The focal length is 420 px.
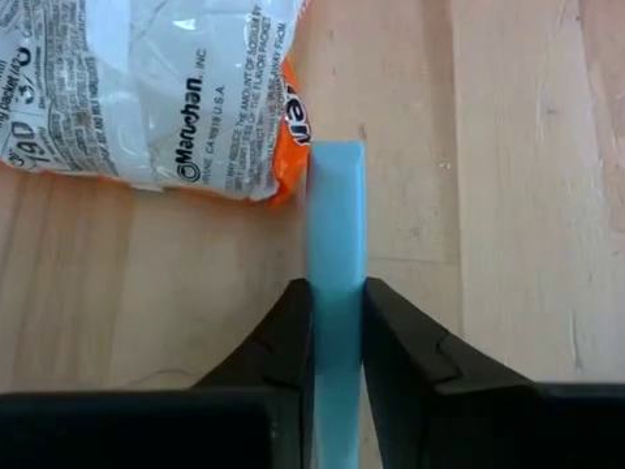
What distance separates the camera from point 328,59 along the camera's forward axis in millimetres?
124

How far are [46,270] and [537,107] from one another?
0.464 feet

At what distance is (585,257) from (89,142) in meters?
0.125

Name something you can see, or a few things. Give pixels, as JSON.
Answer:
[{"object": "orange-and-white food packet", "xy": [124, 90]}]

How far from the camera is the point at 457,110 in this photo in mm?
123

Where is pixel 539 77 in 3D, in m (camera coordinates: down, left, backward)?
(-0.047, -0.068, -0.128)

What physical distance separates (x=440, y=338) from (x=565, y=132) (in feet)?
0.277

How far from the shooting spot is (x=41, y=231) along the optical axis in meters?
0.106

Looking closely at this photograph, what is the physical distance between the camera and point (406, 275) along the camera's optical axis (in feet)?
0.362

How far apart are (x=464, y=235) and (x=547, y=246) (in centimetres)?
2.3

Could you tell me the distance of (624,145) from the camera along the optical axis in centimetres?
12.4

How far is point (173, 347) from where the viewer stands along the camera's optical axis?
10.2cm

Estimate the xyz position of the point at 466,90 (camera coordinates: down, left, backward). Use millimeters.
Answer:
(-42, -45, -125)

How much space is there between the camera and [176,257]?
0.107 metres

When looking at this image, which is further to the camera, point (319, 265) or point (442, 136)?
point (442, 136)

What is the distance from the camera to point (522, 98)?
0.411ft

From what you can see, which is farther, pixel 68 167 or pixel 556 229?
pixel 556 229
